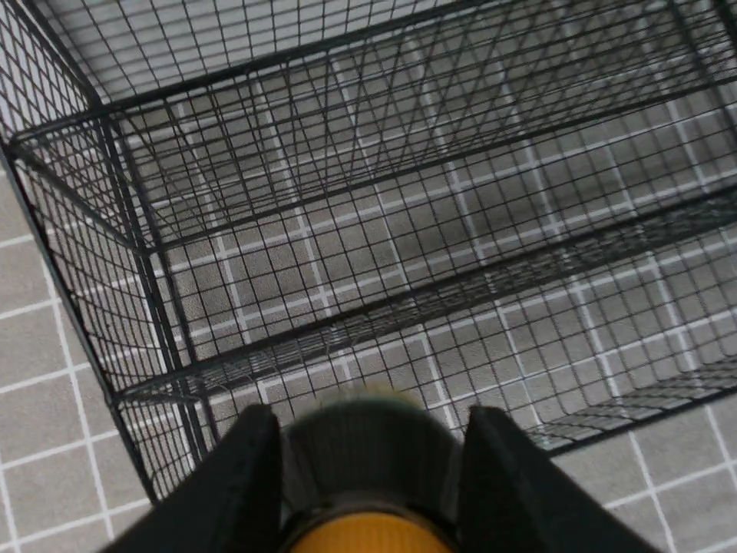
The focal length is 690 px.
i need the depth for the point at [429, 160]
16.3 inches from the camera.
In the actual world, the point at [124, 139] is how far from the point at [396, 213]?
6.2 inches or so.
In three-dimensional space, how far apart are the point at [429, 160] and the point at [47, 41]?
I get 8.3 inches.
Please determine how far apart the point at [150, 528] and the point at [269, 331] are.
~12.4 inches
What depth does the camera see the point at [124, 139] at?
Roughly 15.0 inches from the viewpoint.
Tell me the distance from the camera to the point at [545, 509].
3.2 inches or so.
